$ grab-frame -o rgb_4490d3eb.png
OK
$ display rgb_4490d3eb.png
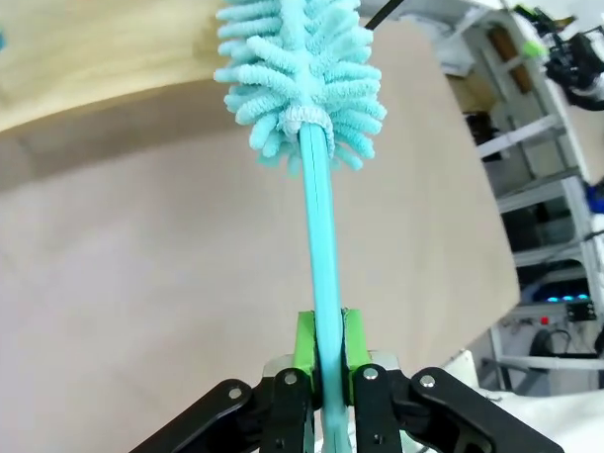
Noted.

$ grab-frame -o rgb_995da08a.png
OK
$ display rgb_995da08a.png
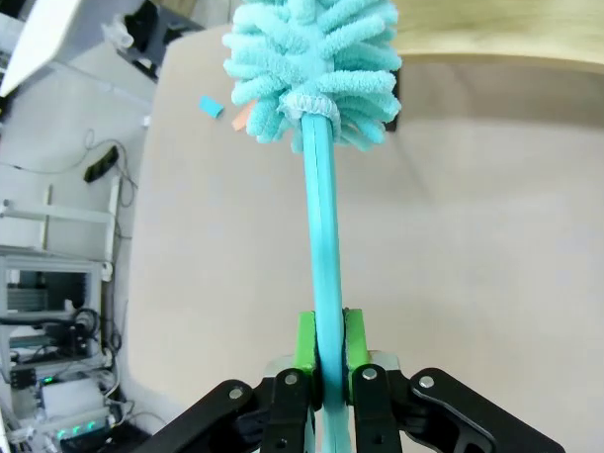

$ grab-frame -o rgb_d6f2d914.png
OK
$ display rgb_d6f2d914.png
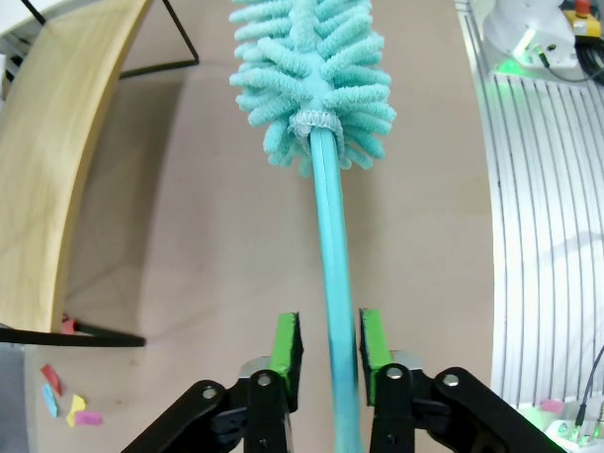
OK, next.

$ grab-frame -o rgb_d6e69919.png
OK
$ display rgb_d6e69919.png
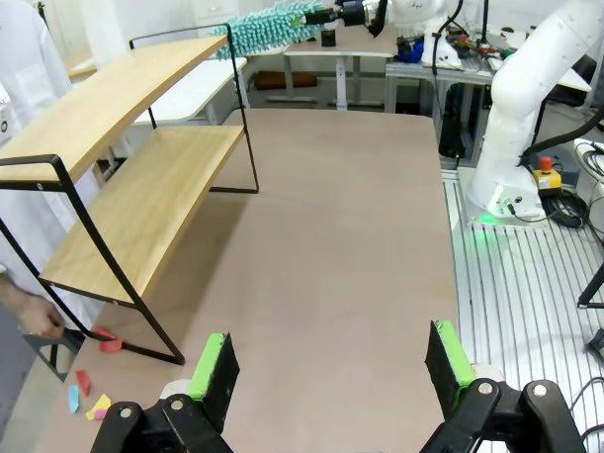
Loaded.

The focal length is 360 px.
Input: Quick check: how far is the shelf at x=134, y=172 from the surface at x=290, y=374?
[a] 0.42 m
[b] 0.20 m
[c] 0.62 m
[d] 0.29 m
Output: a
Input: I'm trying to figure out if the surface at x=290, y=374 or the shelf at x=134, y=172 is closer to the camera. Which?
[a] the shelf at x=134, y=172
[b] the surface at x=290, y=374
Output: b
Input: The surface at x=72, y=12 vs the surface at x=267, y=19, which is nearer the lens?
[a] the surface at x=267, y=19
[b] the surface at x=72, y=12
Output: a
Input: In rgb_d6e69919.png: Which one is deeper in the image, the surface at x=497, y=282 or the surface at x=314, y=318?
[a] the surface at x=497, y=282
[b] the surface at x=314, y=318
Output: a
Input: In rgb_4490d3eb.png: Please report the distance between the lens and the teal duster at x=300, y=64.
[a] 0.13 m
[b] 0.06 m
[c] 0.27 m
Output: a
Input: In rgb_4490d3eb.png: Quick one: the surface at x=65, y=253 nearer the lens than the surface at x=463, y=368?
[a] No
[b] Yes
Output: b
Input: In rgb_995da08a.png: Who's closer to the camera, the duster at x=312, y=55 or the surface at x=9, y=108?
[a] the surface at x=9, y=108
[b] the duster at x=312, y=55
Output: b
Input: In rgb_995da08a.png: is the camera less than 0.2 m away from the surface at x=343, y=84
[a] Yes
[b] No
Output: a
